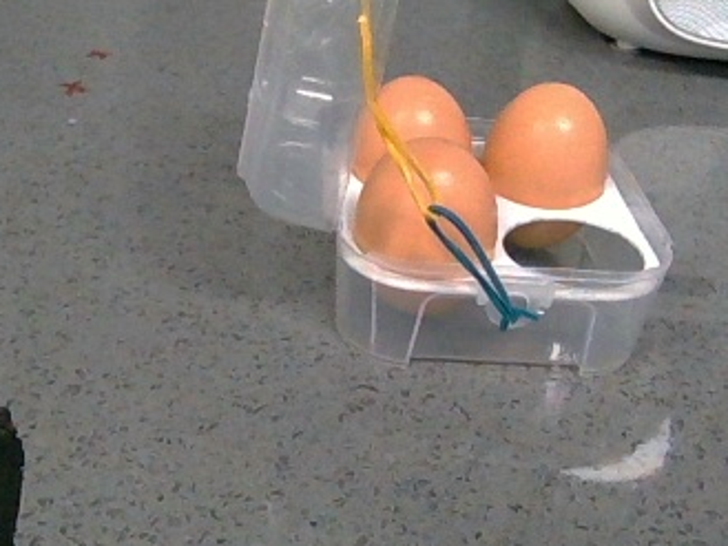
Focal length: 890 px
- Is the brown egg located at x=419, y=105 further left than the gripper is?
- no
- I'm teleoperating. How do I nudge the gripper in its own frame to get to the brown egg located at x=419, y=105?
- 1.2 inches to the right, 1.2 inches down and 7.7 inches forward
